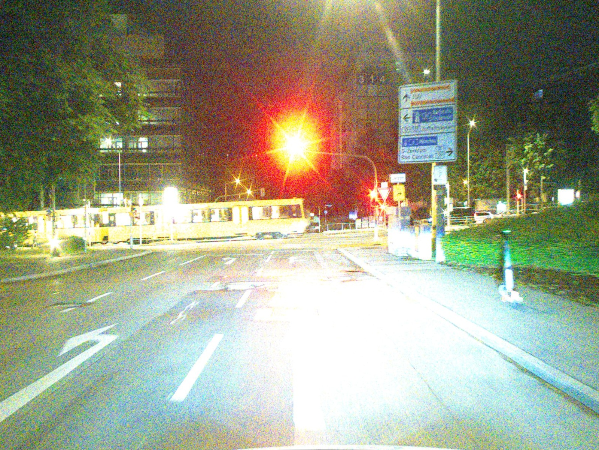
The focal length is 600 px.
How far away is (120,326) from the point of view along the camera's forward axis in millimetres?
9205

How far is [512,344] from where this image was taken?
7.16 metres

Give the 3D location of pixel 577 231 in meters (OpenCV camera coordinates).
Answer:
(6.31, 0.15, 13.49)

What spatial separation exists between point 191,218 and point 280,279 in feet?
140

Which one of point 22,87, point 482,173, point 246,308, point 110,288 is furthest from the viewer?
point 482,173

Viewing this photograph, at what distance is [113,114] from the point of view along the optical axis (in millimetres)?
21034

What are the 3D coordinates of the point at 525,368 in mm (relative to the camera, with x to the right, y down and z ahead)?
(2422, 1465, 6411)

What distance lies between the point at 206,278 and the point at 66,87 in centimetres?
669

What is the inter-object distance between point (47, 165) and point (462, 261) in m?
12.9

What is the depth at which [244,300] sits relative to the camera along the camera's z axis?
1230 cm

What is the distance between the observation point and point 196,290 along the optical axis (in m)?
14.0

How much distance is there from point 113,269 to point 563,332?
55.1 feet

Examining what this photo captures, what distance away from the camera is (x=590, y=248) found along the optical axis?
11.4 m

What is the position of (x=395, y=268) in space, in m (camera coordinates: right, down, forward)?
(2.86, 1.23, 17.90)

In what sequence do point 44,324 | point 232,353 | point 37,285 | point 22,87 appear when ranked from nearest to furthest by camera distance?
point 232,353 → point 44,324 → point 37,285 → point 22,87

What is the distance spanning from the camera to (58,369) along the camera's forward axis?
6.51 metres

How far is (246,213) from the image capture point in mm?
55399

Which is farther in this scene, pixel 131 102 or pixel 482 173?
pixel 482 173

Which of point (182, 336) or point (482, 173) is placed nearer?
point (182, 336)

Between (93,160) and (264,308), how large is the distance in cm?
1386

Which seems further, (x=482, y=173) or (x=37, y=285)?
(x=482, y=173)

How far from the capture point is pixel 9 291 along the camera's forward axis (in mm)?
15068

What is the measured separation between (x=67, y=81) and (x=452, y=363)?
48.7ft
